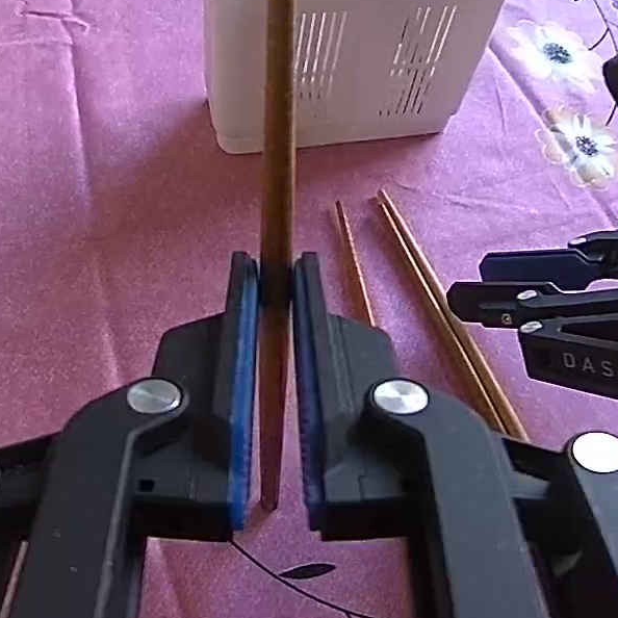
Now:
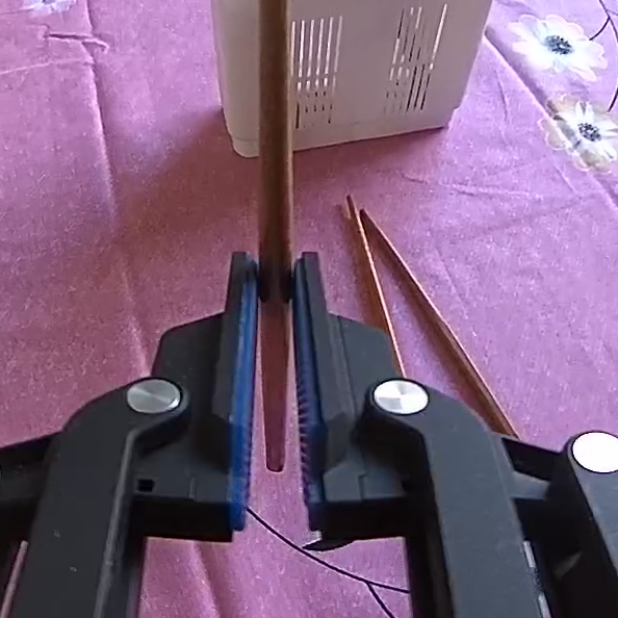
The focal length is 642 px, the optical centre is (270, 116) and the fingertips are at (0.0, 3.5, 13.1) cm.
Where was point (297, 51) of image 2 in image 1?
[297, 45]
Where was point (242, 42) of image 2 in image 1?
[245, 30]
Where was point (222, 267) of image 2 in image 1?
[204, 271]
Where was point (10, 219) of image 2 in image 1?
out of view
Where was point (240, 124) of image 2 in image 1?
[229, 118]
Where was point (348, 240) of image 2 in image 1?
[335, 248]
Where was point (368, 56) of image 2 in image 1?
[369, 55]
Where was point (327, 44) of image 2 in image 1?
[327, 39]
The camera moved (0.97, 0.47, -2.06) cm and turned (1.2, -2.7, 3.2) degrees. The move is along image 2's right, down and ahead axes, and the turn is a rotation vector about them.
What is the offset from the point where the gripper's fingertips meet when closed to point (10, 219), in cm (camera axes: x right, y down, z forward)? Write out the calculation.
Match in image 1: out of view, so can't triangulate
Depth by eye ≈ 32.3 cm
Right of the camera ≈ -14.0 cm
Down from the camera ≈ 5.5 cm
Offset = (right, down, depth) - fingertips = (-14.0, 5.5, 32.3) - (0.0, 3.5, 13.1) = (-14.0, 2.0, 19.2) cm
Between the fingers? no
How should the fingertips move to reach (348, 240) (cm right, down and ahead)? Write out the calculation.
Match in image 1: (335, 248)
Lens distortion: small
With the camera's turn undone = (335, 248) rotated by (-1.2, 2.7, -3.2) degrees = (374, 258)
Parallax in x = 374 - 348 = 26 px
Pixels from centre = 374 - 270 = 104 px
Depth = (focal length × move right - pixels from centre × move ahead) / parallax = (642 × 0.97 - 104 × (-2.06)) / 26 = (622.74 - (-214.24)) / 26 = 836.98 / 26 = 32.2 cm
Right of the camera = (x - centre x) × depth / focal length = (348 - 270) × 32.2 / 642 = 3.9 cm
Down from the camera = (y - centre y) × depth / focal length = (240 - 116) × 32.2 / 642 = 6.2 cm
Offset = (right, down, depth) - fingertips = (3.9, 6.2, 32.2) - (0.0, 3.5, 13.1) = (3.9, 2.7, 19.1) cm
Between the fingers? no
